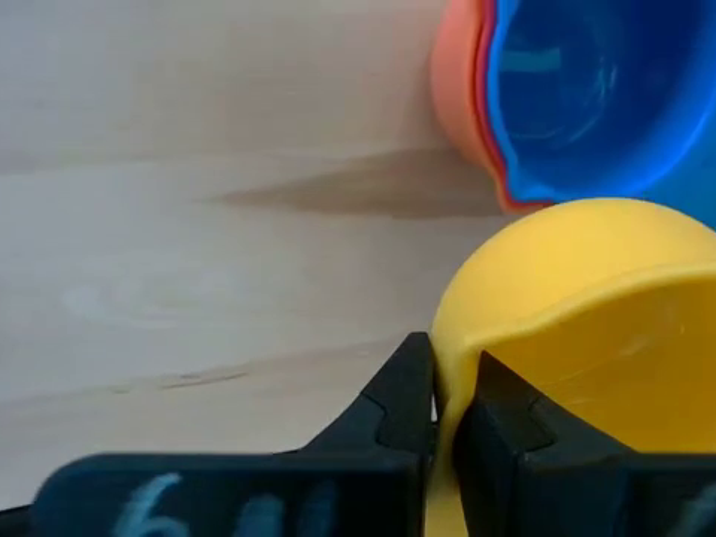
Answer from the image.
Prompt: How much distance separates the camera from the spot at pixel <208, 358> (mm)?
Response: Roughly 208 mm.

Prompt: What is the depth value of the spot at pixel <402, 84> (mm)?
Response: Around 179 mm.

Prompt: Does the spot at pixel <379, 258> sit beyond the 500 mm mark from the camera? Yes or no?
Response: no

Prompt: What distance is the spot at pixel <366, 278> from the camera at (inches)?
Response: Looks like 8.1 in.

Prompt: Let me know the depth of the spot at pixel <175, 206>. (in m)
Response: Somewhere near 0.183 m.

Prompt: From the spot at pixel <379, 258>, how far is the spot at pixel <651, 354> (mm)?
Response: Approximately 114 mm.

